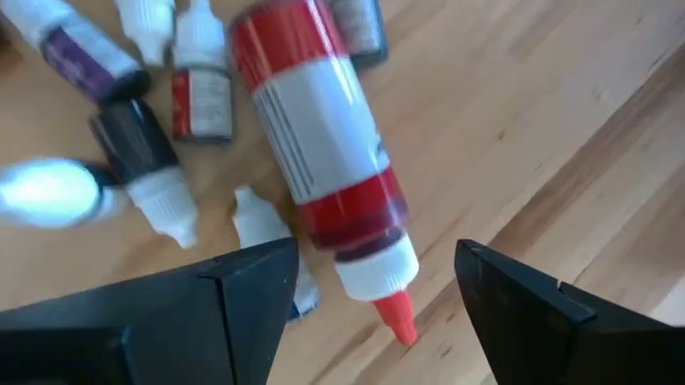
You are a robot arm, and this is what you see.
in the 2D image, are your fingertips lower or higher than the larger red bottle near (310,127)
lower

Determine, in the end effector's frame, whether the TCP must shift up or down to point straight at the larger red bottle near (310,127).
up

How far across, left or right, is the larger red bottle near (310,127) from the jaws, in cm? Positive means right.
-2.2

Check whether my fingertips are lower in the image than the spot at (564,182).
yes

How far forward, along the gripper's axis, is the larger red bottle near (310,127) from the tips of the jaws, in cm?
0.6

